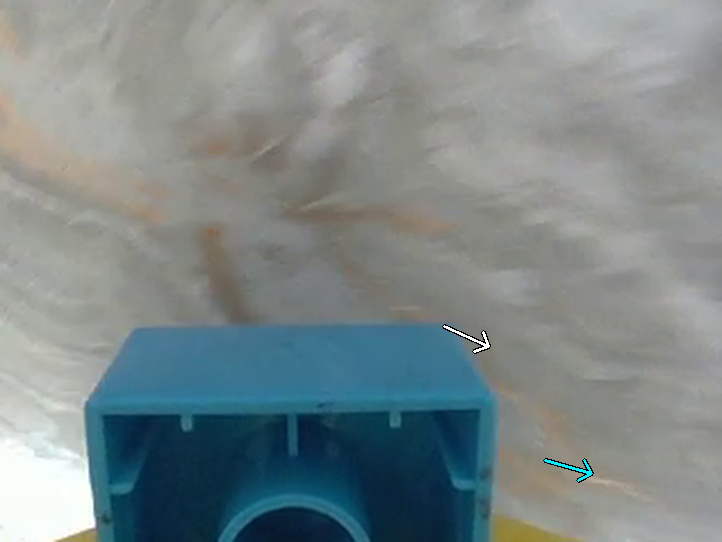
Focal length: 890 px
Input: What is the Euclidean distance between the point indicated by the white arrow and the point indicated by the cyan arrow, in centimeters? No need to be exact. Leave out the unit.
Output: 2
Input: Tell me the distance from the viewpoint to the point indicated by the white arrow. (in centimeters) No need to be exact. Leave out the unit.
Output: 12
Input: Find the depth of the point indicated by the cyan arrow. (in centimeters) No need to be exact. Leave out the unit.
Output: 13
